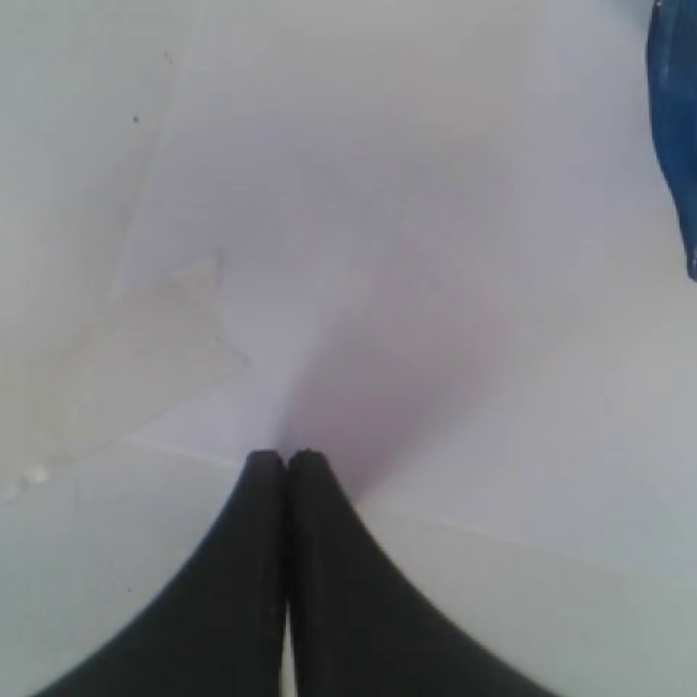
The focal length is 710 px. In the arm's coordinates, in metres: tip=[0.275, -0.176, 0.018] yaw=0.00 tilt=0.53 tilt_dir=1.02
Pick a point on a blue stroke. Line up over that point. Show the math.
Blue stroke: pixel (686, 131)
Going straight down, the gripper lands at: (284, 505)
Error right in the picture ~ 0.090 m
Error up in the picture ~ 0.074 m
Picture right, in the arm's axes = (cos(yaw), sin(yaw)) = (cos(0.00), sin(0.00)) = (1.000, 0.000)
Picture up, in the arm's axes = (-sin(yaw), cos(yaw)) = (0.000, 1.000)
Move = error right * picture right + error up * picture up = 0.090 * (1.000, 0.000) + 0.074 * (0.000, 1.000) = (0.090, 0.074) m
Target = tip + move = (0.275, -0.176) + (0.090, 0.074) = (0.365, -0.102) m
Length of the move = sqrt(0.090**2 + 0.074**2) = 0.117 m
Lined up before the move (within 0.02 m)? 0.117 >= 0.02, so no
